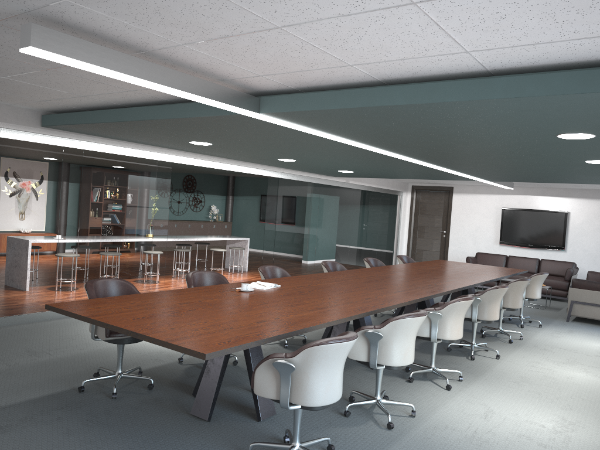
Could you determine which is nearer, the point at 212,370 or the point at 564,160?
the point at 212,370

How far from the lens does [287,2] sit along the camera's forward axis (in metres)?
2.02

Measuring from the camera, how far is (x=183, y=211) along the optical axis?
14747mm

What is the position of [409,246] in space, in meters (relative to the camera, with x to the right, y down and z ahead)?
(2.70, 0.52, 12.75)

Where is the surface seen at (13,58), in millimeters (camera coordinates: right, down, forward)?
(-1771, -1028, 3214)

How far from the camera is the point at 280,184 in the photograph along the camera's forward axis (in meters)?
8.76

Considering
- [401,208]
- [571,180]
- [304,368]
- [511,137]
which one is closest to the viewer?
[304,368]

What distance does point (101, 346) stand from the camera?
477 cm

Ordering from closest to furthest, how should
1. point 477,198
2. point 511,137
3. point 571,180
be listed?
point 511,137
point 571,180
point 477,198

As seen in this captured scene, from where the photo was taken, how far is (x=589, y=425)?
146 inches

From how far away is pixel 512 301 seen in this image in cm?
607

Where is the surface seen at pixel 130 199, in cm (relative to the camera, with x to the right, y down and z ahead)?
(-207, -31, 636)

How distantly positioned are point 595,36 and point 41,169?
5116 millimetres

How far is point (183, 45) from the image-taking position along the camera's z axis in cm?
269

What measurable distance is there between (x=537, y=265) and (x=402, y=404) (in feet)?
25.8

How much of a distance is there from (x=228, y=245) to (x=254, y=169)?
3339 millimetres

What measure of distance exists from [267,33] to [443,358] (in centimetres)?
389

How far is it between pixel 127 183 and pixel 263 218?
9110mm

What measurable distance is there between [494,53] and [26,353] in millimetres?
4245

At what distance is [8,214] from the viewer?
519 cm

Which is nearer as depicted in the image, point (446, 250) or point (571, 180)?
point (571, 180)

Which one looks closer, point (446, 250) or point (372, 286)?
point (372, 286)

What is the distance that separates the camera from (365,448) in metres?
3.09
